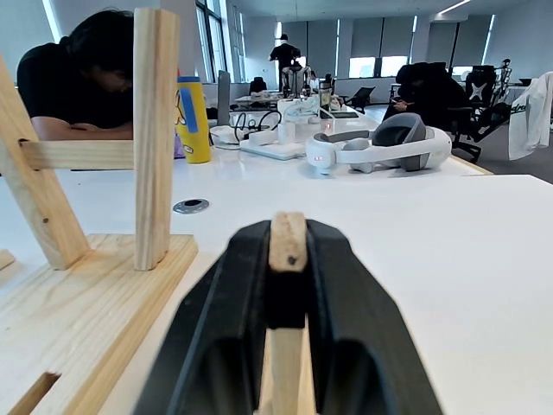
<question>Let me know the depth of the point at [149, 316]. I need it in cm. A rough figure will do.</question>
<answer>20 cm.</answer>
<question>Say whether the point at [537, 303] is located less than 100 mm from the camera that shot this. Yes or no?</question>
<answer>No.</answer>
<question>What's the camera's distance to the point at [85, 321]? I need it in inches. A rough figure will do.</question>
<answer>7 in.</answer>
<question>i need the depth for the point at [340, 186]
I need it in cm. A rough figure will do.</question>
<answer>43 cm.</answer>
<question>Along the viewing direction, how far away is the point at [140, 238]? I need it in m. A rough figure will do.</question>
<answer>0.23 m.</answer>
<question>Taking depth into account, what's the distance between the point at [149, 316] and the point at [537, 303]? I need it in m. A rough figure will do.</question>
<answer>0.30 m.</answer>
